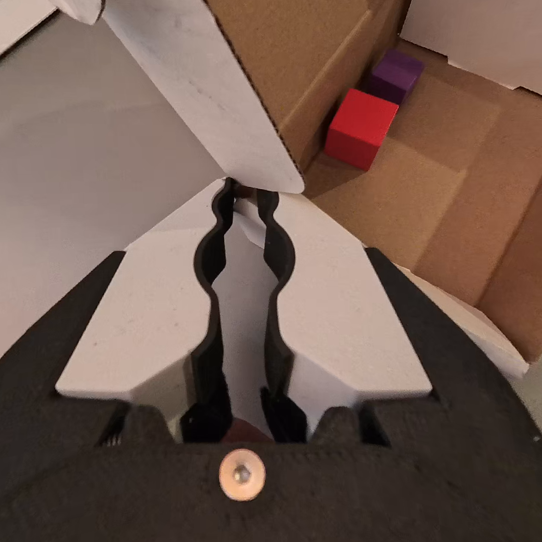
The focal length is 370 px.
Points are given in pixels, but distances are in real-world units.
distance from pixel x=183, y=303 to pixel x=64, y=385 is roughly 2.6 centimetres
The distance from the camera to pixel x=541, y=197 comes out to 17.3 centimetres.
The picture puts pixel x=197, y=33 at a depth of 6.5 centimetres.
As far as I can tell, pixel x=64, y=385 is 6.5 centimetres from the camera.
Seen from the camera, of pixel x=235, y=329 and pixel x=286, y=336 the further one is pixel x=235, y=329.
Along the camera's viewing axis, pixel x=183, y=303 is 8.0 centimetres out.
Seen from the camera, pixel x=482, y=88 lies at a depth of 19.9 centimetres.
